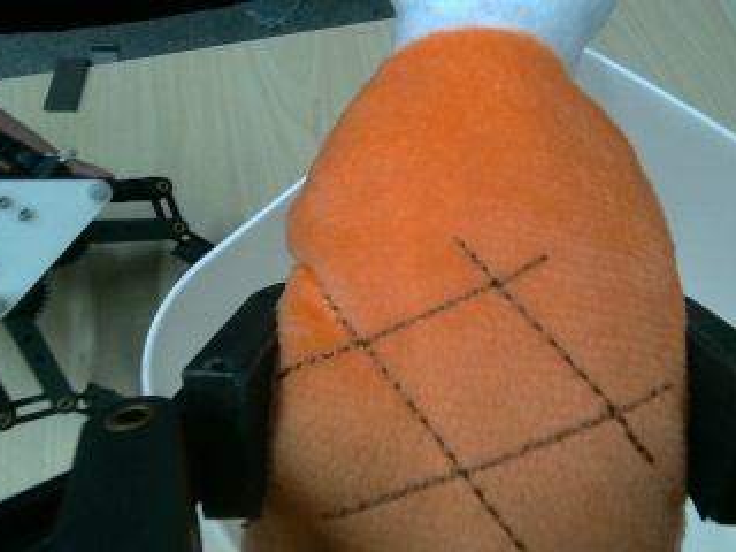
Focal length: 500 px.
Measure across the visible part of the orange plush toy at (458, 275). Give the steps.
True size ≈ 5.9 cm
Endpoints: (290, 275), (677, 275)
Size in the image = 677 - 290 = 387 px
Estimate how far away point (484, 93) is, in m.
0.075
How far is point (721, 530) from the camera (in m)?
0.252
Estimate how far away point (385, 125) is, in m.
0.076
